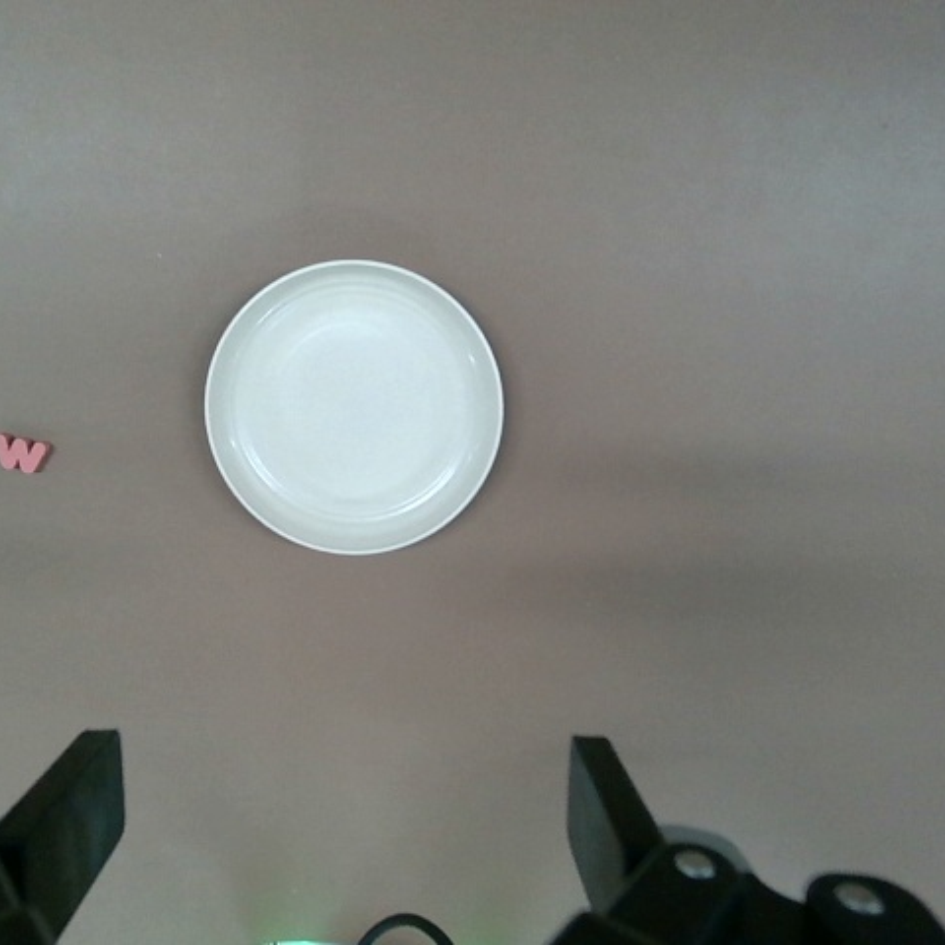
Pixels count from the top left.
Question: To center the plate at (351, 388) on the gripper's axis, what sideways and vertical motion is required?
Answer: 21 millimeters left; 77 millimeters up

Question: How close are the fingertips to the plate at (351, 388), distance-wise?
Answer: About 379 millimeters

